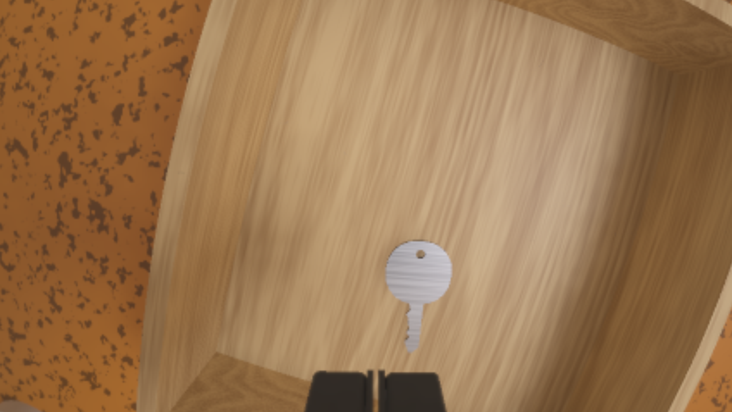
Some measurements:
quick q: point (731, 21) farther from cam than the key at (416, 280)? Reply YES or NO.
NO
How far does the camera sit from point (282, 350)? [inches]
approximately 8.4 in
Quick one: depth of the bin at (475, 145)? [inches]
approximately 7.7 in
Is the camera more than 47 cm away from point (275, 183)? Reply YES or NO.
NO
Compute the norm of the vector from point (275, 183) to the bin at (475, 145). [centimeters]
approximately 8.6 cm
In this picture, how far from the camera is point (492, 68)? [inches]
approximately 7.5 in
